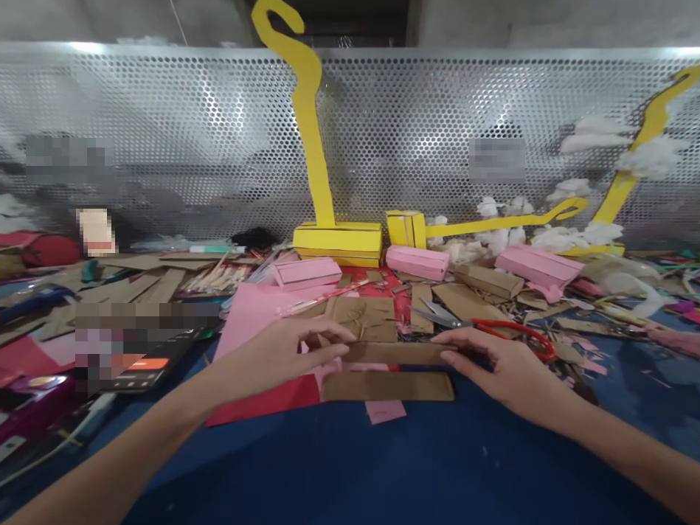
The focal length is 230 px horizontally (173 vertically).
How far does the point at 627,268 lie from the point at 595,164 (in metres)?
0.290

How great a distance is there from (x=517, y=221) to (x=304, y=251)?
480mm

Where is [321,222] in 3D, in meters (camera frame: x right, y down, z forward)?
(-0.059, -0.114, 0.505)

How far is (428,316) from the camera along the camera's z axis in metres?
0.362

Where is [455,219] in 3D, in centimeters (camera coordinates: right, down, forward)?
(25.2, -13.8, 52.9)

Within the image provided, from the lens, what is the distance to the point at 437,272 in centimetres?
43.3

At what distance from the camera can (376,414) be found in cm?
24.3

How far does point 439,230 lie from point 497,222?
13.0 cm

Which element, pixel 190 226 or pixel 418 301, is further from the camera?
pixel 190 226

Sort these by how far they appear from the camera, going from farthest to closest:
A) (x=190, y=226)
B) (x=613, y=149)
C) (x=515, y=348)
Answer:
(x=190, y=226), (x=613, y=149), (x=515, y=348)

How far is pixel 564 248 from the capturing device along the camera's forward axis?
0.438 meters

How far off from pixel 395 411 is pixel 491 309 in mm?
250

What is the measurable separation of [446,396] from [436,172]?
0.528m

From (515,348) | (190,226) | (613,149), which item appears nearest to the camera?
(515,348)

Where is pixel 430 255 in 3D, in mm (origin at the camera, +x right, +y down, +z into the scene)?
(152, -18, 425)

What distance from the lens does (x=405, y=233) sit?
0.483 meters

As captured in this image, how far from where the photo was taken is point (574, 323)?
0.337m

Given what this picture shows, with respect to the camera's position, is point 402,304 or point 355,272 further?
point 355,272

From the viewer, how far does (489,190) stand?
489 millimetres

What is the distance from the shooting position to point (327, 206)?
48.2 centimetres

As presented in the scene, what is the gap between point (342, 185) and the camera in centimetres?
50.9

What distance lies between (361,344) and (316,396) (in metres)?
0.086
